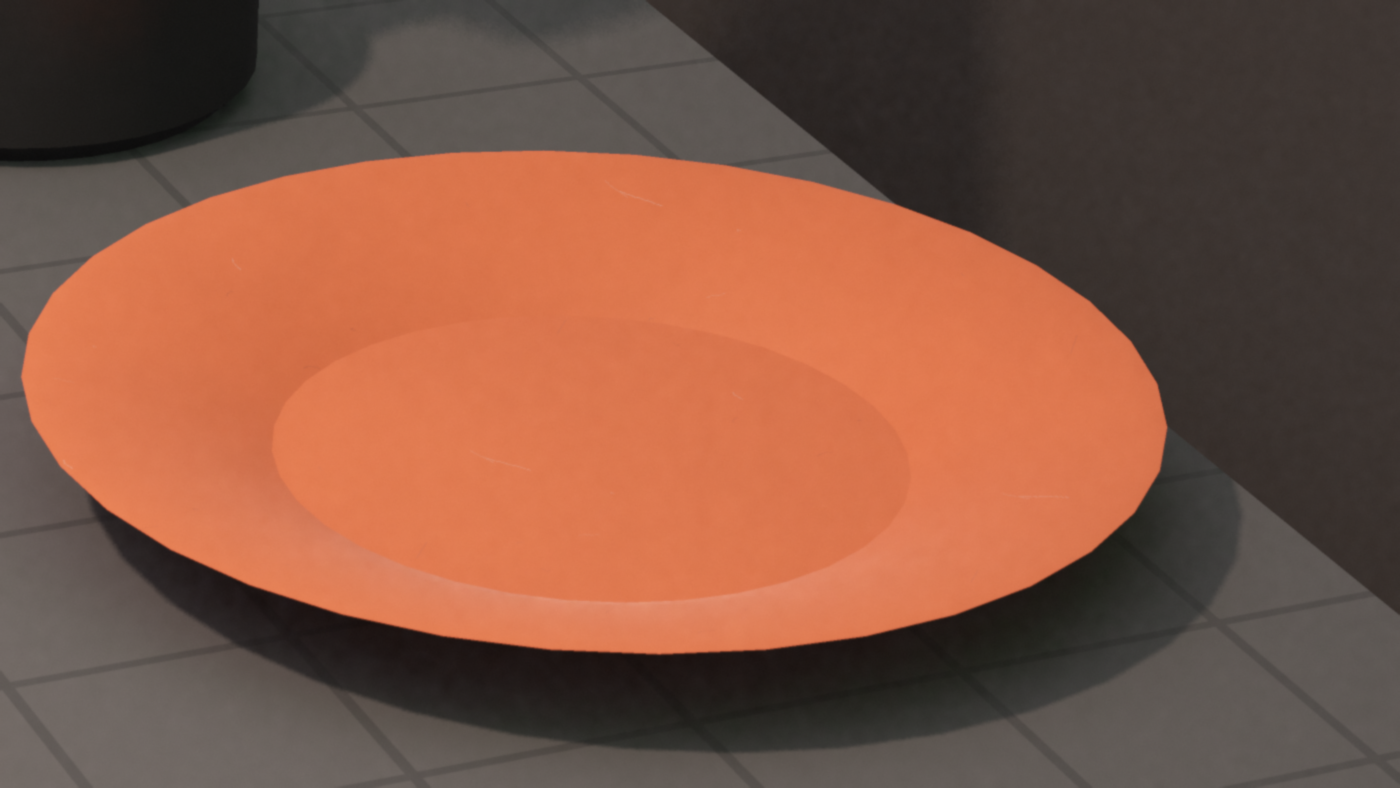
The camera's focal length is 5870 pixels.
Determine whether the surface at 329,408 or the surface at 1388,357 is closer to the camera.
The surface at 329,408
Determine whether the surface at 907,159 or the surface at 565,469 is closer to the camera.
The surface at 565,469
What's the z-distance of the plate @ 594,402 from the camera? [inches]
33.7 inches
I want to know how far the surface at 764,218 is from the camera. [inches]
35.3 inches
